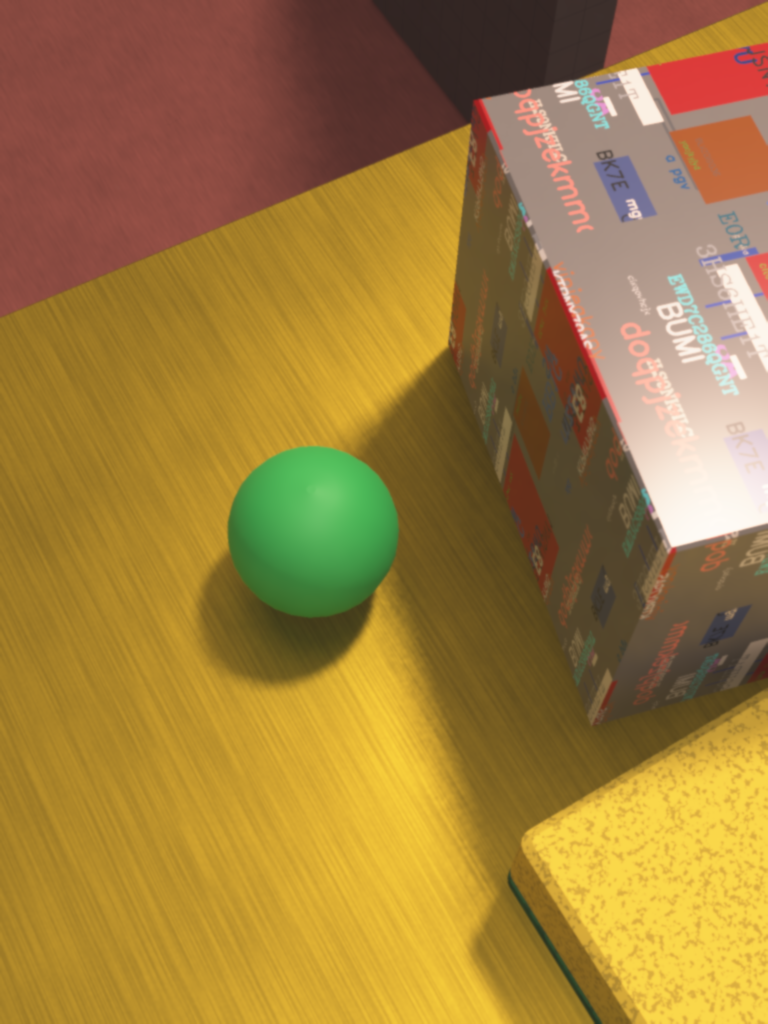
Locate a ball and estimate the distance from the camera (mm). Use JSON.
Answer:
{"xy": [313, 531], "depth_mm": 303}

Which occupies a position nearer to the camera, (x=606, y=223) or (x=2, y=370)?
(x=606, y=223)

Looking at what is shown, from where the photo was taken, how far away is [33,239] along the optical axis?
4.747ft

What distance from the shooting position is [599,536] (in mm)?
281

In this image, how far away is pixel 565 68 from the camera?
52.84 inches

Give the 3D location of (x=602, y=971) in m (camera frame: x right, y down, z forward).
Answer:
(0.042, 0.088, 0.267)

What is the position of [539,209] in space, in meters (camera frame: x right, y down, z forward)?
(0.031, -0.061, 0.280)

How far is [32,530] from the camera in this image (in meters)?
0.344

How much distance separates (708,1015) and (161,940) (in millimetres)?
115

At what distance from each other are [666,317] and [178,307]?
157 mm

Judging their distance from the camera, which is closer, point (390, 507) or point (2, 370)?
point (390, 507)

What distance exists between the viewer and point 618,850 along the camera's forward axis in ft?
0.907

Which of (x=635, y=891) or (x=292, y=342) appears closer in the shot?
(x=635, y=891)

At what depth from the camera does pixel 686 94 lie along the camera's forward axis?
0.296 m

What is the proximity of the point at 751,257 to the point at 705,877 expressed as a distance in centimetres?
12.3

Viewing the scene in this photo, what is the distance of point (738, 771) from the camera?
28.5cm

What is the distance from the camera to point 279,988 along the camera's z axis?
293mm

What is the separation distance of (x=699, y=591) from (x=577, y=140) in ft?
0.321
